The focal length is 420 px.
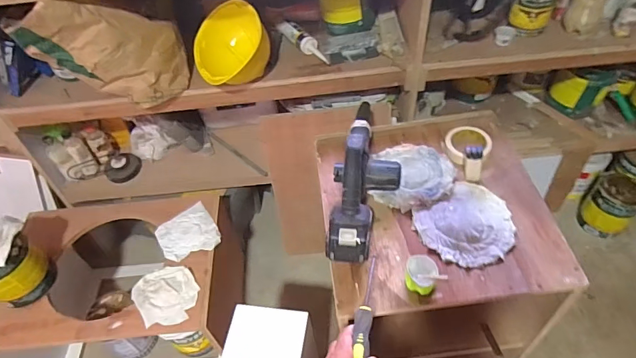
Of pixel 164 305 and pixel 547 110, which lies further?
pixel 547 110

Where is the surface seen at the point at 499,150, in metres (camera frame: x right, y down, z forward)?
(0.407, -0.064, 0.945)

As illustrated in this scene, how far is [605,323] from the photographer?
140.9 cm

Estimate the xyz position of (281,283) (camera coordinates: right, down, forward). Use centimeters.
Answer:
(-13.7, 39.1, 156.3)

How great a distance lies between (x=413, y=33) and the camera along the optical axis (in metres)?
1.145

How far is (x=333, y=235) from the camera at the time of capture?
29.01 inches

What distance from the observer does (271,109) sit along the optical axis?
60.20 inches

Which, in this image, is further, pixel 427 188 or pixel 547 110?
pixel 547 110

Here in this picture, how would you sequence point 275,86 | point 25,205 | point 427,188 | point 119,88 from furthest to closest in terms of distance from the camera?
point 25,205 → point 275,86 → point 119,88 → point 427,188

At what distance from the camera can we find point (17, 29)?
0.935 metres

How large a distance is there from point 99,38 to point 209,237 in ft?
1.986

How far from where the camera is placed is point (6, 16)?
0.981m

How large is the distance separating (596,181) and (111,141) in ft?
5.961

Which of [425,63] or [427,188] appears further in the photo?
[425,63]

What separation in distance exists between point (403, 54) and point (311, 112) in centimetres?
31.7

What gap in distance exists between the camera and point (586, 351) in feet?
4.410

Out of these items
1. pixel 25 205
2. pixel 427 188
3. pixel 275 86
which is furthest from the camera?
pixel 25 205

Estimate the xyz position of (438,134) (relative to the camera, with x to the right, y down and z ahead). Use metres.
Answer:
(0.288, -0.107, 1.006)

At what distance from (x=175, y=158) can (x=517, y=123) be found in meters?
1.245

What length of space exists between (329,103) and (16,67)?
35.17 inches

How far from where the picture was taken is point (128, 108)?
121.9 cm

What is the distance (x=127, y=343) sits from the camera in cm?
138.5

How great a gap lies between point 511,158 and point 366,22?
2.139 feet
